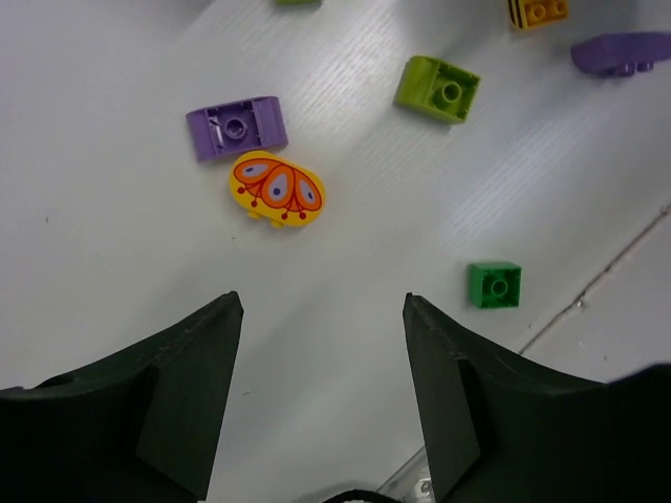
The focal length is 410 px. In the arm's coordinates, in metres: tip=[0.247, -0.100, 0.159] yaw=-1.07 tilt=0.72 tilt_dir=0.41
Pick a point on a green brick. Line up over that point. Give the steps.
Green brick: at (495, 282)
Going straight down, the gripper lands at: (313, 244)
Error right in the picture ≈ 0.134 m
Error up in the picture ≈ -0.029 m
Picture right, in the arm's axes = (cos(yaw), sin(yaw)) = (cos(-1.07), sin(-1.07)) = (0.480, -0.877)
Picture up, in the arm's axes = (-sin(yaw), cos(yaw)) = (0.877, 0.480)
Move = error right × picture right + error up × picture up = 0.134 × (0.480, -0.877) + (-0.029) × (0.877, 0.480) = (0.039, -0.131) m
Target = tip + move = (0.247, -0.100) + (0.039, -0.131) = (0.286, -0.231) m
Distance to move = √(0.039² + (-0.131)²) = 0.137 m
Lined up to begin with (within 0.02 m)? 0.137 ≥ 0.02, so no
